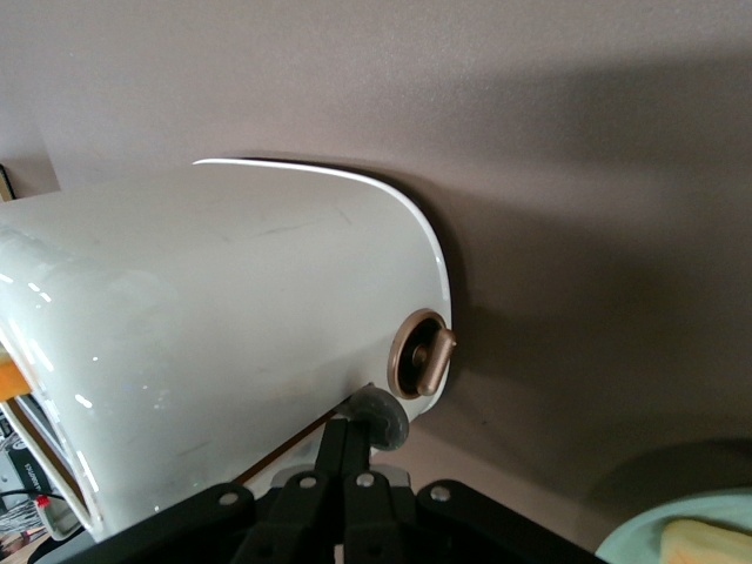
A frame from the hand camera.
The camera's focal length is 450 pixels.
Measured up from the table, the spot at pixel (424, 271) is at 0.03 m.
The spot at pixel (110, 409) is 0.15 m above the table.
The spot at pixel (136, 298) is 0.14 m above the table.
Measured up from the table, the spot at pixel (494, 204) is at 0.00 m.
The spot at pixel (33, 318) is 0.16 m above the table.
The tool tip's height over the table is 0.09 m.
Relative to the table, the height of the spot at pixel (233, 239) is 0.10 m.
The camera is 0.18 m above the table.
